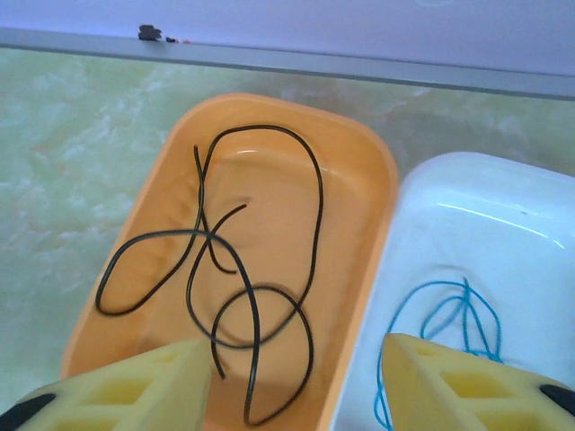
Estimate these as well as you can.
### Is the fingertip distance to the white tray seen at (486,219) shorter than 40 cm?
Yes

### From the fingertips, how far forward (along the gripper axis) is the orange tray seen at (260,170)? A rough figure will do.
22 cm

### does the gripper need to shift left to line up with the orange tray seen at (260,170)
Yes

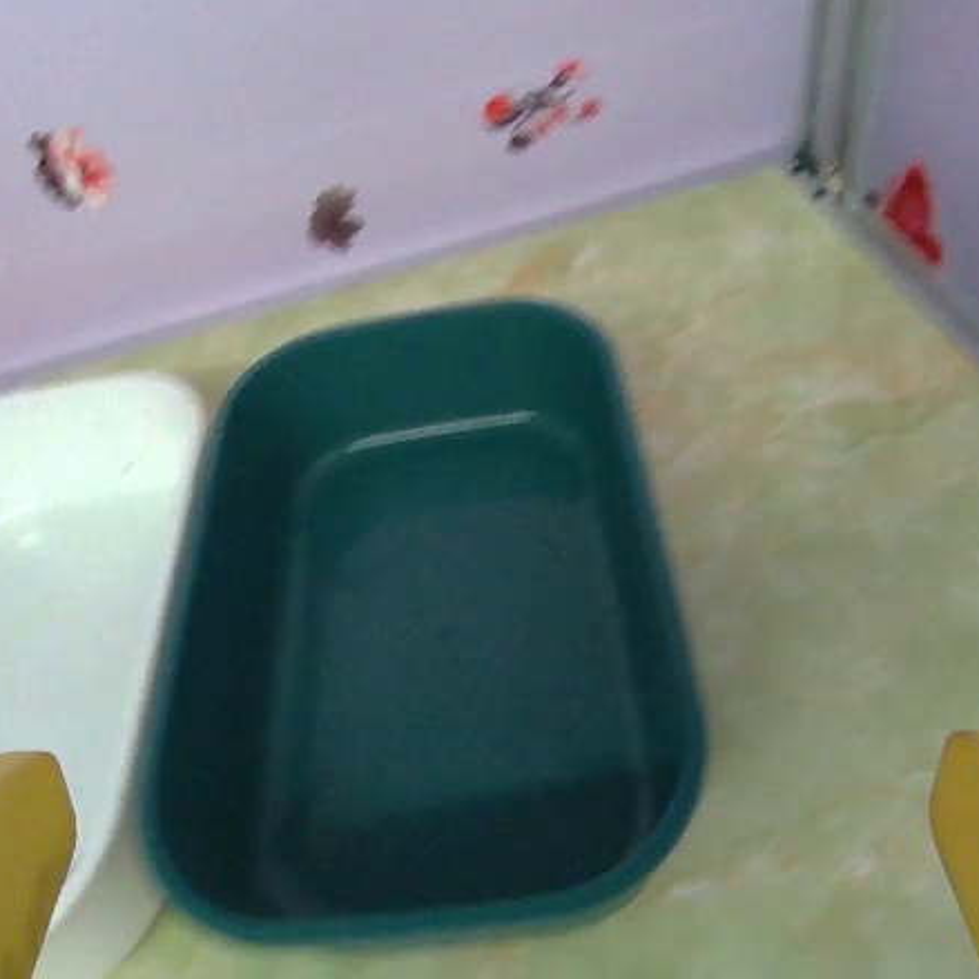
### Is the fingertip distance to the dark teal tray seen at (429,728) shorter than 14 cm?
No

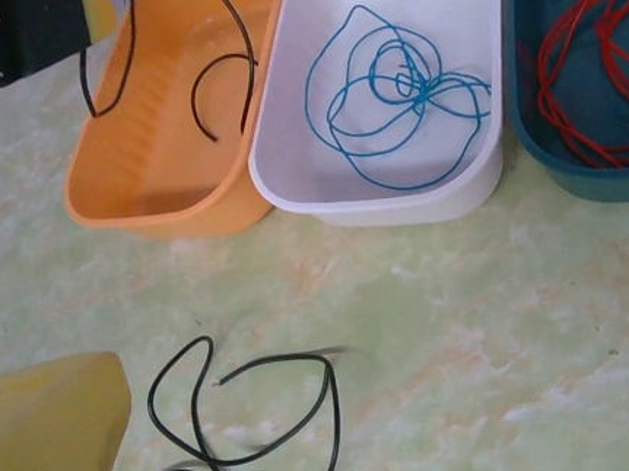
### Is the fingertip distance to the orange tray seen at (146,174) shorter than 20 cm?
No

